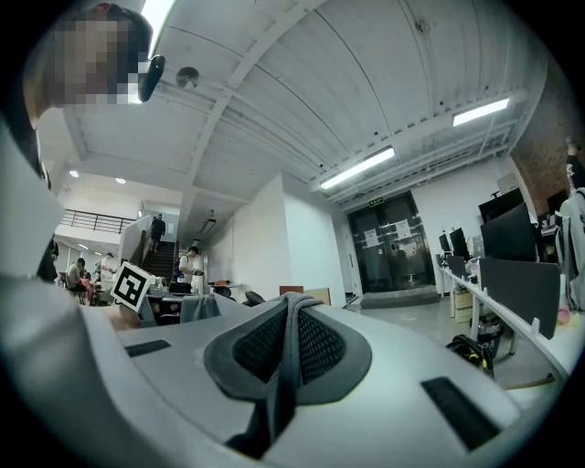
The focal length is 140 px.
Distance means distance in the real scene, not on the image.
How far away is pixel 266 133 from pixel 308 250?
182.3 centimetres

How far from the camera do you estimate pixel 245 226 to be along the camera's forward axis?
297.8 centimetres

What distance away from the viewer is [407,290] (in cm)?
262.0

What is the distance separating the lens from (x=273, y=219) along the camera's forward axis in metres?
2.25

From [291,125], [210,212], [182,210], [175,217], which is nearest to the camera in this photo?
[291,125]

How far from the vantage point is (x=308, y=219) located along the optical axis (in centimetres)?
245.7

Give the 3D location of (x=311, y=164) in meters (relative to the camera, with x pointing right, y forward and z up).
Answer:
(0.355, 2.254, 1.218)

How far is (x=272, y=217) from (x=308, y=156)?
116.2 cm

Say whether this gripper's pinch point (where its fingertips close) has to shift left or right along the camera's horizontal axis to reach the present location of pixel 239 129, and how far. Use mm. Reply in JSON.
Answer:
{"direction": "left", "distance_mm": 653}

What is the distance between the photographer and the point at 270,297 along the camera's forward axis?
2077 mm

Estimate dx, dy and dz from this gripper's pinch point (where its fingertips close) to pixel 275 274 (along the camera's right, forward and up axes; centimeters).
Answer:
(-22.7, 193.9, -57.4)

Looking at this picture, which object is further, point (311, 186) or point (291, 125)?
point (311, 186)

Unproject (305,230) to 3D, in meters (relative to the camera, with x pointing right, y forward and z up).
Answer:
(0.248, 2.300, 0.046)

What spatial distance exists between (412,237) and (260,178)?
12.393 feet

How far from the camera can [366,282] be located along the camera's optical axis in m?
3.43

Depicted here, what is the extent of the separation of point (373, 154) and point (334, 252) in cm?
192.0

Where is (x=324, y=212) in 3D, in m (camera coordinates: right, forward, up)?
(0.759, 3.011, 0.470)

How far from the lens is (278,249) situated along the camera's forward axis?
207.3 cm

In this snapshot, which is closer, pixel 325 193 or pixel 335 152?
pixel 335 152

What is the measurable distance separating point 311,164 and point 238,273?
8.994 ft

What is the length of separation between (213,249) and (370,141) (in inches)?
219.07

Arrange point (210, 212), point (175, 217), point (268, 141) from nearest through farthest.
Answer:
point (268, 141)
point (210, 212)
point (175, 217)

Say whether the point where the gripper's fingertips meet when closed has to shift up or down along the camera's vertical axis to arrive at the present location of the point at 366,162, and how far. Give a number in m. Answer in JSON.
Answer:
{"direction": "up", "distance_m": 1.029}

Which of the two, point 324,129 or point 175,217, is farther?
point 175,217

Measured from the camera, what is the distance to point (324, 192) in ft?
10.60

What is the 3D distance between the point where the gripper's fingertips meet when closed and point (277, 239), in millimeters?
2028

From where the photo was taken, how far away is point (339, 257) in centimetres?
329.4
